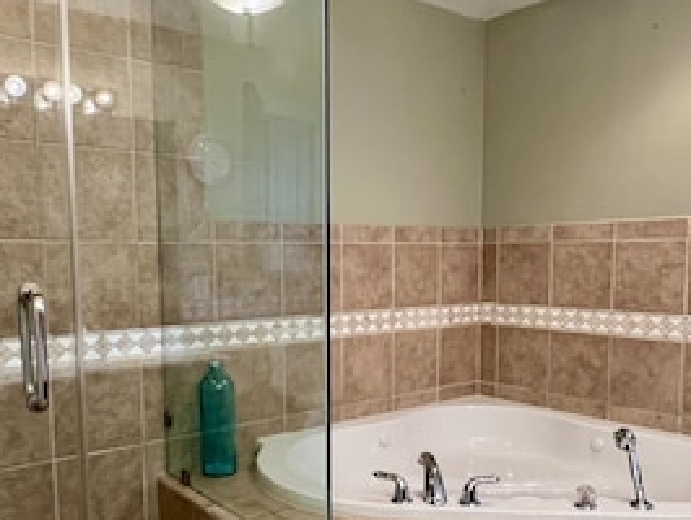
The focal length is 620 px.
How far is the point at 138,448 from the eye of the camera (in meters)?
2.08

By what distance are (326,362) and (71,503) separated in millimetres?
963

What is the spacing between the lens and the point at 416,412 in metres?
2.65

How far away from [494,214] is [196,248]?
4.93 ft

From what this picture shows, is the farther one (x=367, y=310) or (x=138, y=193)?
(x=367, y=310)

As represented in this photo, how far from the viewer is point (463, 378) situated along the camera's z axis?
2982mm

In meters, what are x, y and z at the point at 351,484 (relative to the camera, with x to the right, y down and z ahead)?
(0.02, 0.88, 2.29)

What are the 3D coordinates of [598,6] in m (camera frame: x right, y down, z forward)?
(1.02, -0.99, 2.67)

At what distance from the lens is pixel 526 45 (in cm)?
291

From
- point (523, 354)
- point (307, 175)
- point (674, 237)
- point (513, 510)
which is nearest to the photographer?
point (513, 510)

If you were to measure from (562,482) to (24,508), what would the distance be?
77.2 inches

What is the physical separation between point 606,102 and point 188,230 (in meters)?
1.75

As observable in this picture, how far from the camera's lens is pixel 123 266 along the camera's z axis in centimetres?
207

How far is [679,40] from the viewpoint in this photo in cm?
242

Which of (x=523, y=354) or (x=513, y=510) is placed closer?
(x=513, y=510)

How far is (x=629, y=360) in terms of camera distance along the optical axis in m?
2.50

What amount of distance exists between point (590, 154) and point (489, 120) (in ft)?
1.83

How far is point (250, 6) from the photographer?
2.12m

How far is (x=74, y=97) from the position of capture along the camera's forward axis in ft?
6.48

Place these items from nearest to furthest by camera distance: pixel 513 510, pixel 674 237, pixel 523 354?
pixel 513 510, pixel 674 237, pixel 523 354

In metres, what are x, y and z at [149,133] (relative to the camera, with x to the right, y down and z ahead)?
(-0.66, -0.40, 2.12)

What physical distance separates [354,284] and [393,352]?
363 mm

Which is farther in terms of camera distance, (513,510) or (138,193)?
(138,193)
